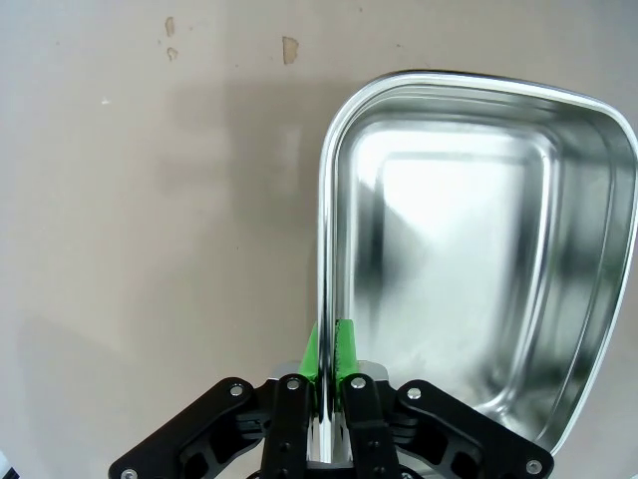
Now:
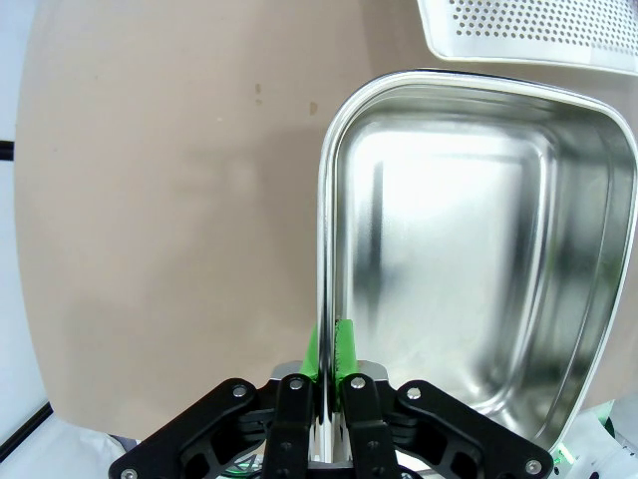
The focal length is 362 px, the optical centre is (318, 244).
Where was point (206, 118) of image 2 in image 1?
[83, 103]
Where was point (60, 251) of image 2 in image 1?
out of view
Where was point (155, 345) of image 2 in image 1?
[98, 451]
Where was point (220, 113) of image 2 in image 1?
[104, 89]
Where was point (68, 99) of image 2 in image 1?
out of view
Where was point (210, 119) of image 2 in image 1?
[89, 104]
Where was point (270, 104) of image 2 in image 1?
[195, 52]
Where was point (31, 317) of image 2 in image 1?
out of view
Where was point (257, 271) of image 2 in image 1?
[214, 379]
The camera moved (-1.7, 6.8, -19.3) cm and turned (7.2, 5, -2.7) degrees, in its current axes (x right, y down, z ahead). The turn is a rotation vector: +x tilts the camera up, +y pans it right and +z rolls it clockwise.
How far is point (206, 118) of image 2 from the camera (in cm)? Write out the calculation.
Match in image 1: (83, 103)
Lens distortion: too large to triangulate
Depth by eye: about 33.7 cm
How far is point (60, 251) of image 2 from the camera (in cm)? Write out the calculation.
Match in image 1: out of view, so can't triangulate
Depth by eye: about 35.0 cm
